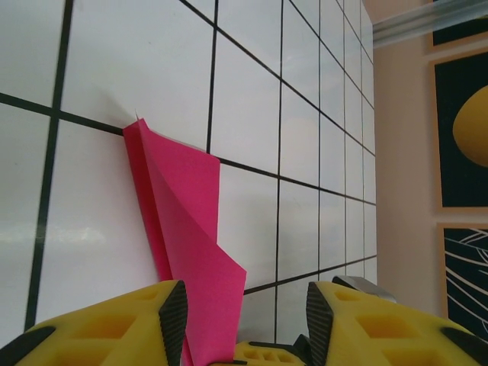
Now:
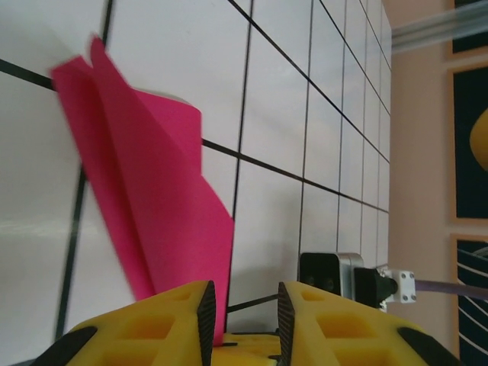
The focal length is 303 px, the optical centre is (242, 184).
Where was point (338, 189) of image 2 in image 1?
[319, 184]
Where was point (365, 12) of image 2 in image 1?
[342, 9]
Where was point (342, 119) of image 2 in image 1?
[320, 116]
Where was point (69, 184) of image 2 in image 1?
[35, 193]
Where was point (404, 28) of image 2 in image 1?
[386, 22]
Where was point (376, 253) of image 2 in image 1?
[363, 245]
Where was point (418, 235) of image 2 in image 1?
[406, 226]
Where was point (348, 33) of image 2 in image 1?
[324, 31]
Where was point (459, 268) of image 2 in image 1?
[447, 256]
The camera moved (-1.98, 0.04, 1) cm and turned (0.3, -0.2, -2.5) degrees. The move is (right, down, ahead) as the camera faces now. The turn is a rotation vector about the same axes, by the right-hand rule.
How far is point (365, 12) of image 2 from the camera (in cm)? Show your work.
In image 1: (342, 9)
Lens distortion: small
With the camera's turn undone = (342, 9) rotated by (-0.3, 0.2, 2.5) degrees = (350, 15)
Parallax in x = 350 - 365 = -15 px
Pixels from centre = 350 - 242 = 108 px
Depth = (focal length × move right - pixels from centre × move ahead) / parallax = (303 × (-1.98) - 108 × 1) / (-15) = (-599.94 - 108) / (-15) = -707.94 / (-15) = 47.2 cm
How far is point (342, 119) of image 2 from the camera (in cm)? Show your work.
In image 1: (320, 116)
Lens distortion: small
With the camera's turn undone = (320, 116) rotated by (-0.3, 0.2, 2.5) degrees = (324, 121)
Parallax in x = 324 - 342 = -18 px
Pixels from centre = 324 - 242 = 82 px
Depth = (focal length × move right - pixels from centre × move ahead) / parallax = (303 × (-1.98) - 82 × 1) / (-18) = (-599.94 - 82) / (-18) = -681.94 / (-18) = 37.9 cm
